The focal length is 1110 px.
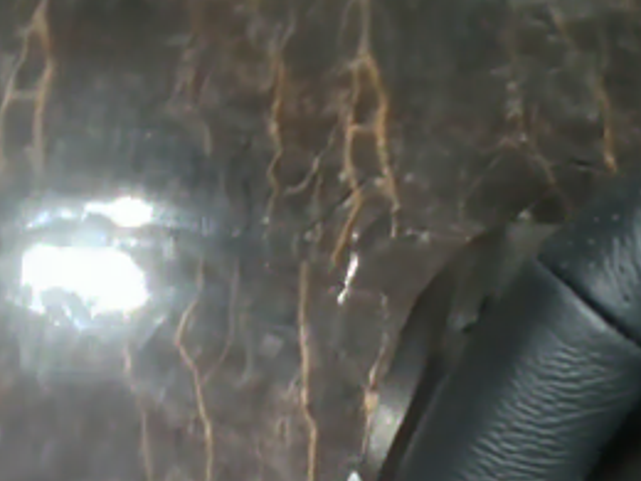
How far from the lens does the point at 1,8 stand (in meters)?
0.497

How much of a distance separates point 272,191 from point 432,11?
133 millimetres

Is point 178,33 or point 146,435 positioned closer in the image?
point 146,435

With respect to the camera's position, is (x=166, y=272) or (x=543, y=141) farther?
(x=543, y=141)

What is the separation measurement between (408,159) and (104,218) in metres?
0.132

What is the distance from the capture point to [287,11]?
0.518 metres

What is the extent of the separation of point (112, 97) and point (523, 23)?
198mm

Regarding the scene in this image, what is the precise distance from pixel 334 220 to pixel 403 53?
3.96 inches

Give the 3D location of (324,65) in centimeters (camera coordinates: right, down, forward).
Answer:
(0.2, -7.8, 50.2)

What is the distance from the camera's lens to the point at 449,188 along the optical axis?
47.4 centimetres

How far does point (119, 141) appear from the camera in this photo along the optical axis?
1.524 feet

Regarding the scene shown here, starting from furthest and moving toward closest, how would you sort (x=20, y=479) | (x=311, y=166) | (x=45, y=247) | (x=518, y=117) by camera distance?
(x=518, y=117) → (x=311, y=166) → (x=45, y=247) → (x=20, y=479)

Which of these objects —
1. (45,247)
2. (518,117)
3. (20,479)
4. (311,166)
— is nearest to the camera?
(20,479)

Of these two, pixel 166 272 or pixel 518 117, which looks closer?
pixel 166 272

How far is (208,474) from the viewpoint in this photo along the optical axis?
15.30 inches

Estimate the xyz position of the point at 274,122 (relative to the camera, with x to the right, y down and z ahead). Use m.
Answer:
(-0.020, -0.051, 0.481)

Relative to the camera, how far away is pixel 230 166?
1.525 feet

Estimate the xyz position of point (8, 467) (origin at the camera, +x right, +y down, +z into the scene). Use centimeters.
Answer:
(-10.8, 7.9, 38.0)

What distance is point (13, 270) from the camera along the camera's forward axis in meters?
0.424

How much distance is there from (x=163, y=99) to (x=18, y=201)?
0.260ft

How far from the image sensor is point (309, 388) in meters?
0.413

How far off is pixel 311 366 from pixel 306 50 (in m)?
0.159

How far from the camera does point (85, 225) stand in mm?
439
